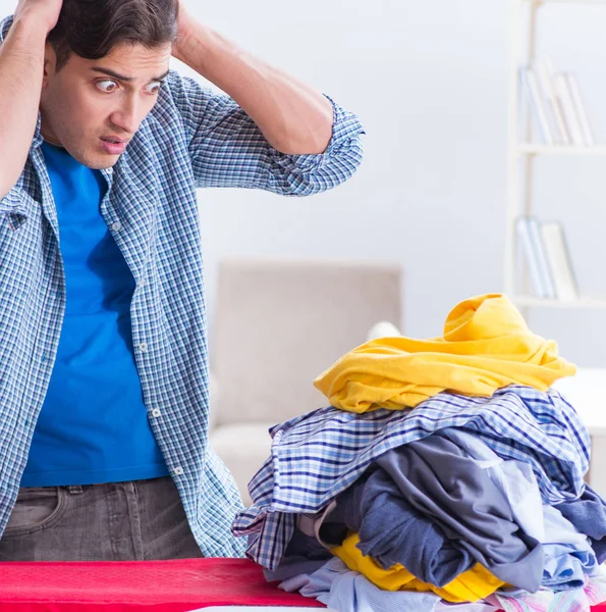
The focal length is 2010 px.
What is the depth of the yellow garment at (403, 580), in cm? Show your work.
Edges: (330, 548), (500, 588)
Physical size ~ 25.0 cm
Size in the image = sqrt((500 - 330)**2 + (588 - 548)**2) = 175 px
Distance from the camera = focal length * physical size / size in the image = 2010 * 25.0 / 175 = 287.1 cm
